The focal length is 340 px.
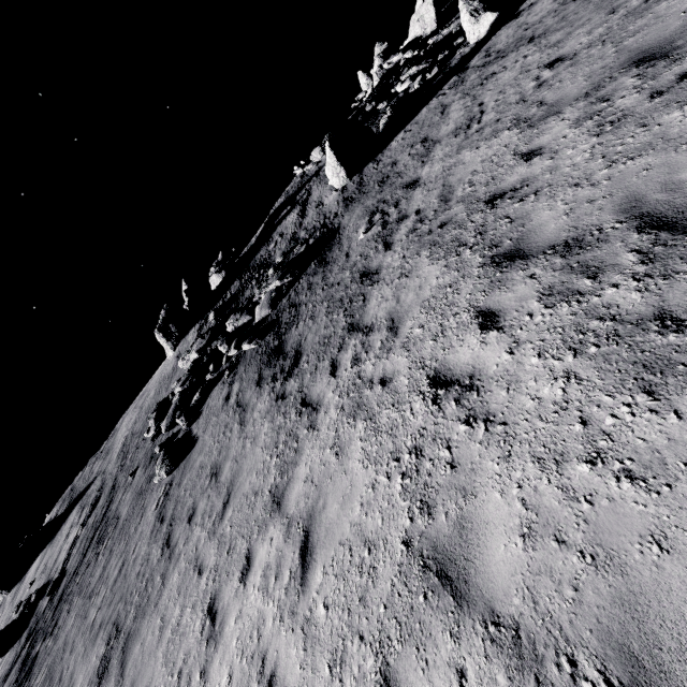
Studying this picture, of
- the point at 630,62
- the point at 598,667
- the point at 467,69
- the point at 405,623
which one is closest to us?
the point at 598,667

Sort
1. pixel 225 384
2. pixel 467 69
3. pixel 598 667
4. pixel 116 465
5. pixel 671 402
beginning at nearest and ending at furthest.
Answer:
1. pixel 598 667
2. pixel 671 402
3. pixel 225 384
4. pixel 467 69
5. pixel 116 465

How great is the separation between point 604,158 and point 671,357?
3.59m

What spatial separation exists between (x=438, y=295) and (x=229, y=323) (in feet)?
42.6

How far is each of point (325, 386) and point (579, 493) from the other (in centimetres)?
561

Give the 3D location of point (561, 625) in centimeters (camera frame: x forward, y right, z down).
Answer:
(225, 143, 185)

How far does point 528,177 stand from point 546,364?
4260mm

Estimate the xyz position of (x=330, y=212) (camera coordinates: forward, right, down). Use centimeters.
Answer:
(1634, -64, -626)

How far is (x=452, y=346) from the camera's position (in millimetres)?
4891

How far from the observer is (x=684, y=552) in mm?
2008

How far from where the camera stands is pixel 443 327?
17.5 feet

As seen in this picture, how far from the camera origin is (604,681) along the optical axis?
6.44ft

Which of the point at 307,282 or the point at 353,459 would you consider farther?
the point at 307,282

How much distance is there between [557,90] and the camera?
7.28 metres

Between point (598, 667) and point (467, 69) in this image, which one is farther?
point (467, 69)

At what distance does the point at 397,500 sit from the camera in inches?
160

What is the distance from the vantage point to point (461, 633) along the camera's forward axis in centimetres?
270

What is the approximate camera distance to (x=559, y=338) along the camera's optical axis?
3.53m

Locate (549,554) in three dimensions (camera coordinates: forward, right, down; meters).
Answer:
(2.54, 1.52, 1.56)

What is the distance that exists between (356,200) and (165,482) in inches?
530

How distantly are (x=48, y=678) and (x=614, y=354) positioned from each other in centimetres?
1658

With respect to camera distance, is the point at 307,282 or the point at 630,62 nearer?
the point at 630,62

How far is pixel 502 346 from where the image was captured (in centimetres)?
410
